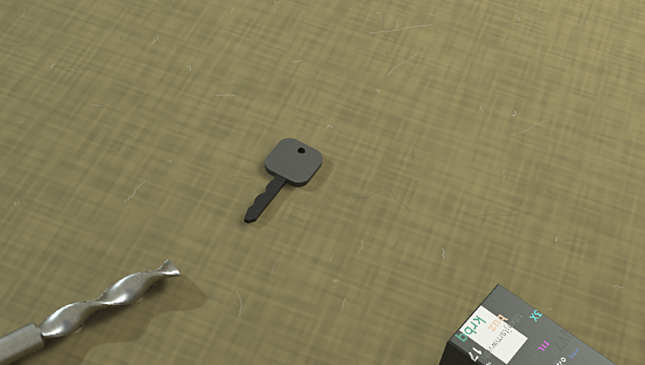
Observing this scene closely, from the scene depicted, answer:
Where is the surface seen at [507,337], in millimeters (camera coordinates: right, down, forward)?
(75, 63, 429)

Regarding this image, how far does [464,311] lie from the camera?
1.597ft

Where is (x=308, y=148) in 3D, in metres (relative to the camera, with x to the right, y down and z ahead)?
(-0.007, -0.017, 0.536)

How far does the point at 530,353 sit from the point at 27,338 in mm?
209

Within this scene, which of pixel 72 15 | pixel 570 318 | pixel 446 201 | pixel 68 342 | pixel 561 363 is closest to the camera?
pixel 561 363

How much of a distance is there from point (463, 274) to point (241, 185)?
11.7cm

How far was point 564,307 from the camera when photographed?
494mm

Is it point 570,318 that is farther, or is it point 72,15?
point 72,15

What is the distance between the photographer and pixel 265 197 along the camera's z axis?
0.51 m

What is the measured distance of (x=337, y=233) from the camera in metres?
0.51

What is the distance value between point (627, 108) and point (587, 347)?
0.20 m

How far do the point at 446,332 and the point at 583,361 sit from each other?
0.07 metres

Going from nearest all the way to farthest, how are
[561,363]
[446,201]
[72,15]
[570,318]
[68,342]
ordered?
[561,363] < [68,342] < [570,318] < [446,201] < [72,15]

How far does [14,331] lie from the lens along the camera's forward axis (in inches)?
17.56

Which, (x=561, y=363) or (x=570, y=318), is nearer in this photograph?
(x=561, y=363)

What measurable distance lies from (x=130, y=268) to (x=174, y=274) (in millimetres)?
24

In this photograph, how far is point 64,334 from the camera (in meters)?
0.45

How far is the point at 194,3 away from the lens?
60.1 centimetres

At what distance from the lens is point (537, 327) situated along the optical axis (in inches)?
17.05

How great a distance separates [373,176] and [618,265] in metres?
0.13

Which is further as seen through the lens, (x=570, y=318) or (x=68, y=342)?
(x=570, y=318)

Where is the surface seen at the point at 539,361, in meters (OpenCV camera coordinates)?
(0.087, 0.072, 0.423)

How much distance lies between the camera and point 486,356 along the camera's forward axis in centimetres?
42.2
